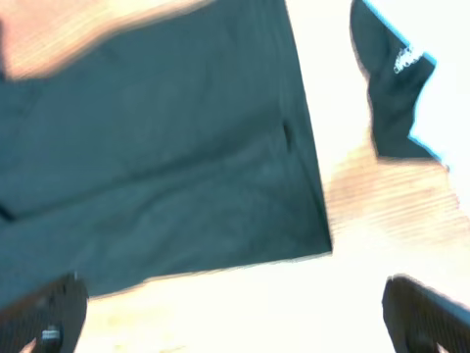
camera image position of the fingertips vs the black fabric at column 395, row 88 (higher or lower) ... lower
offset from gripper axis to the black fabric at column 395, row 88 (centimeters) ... 15.0 to the right and 2.2 up
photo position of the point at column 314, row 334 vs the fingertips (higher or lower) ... lower
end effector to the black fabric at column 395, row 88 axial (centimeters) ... 23.4
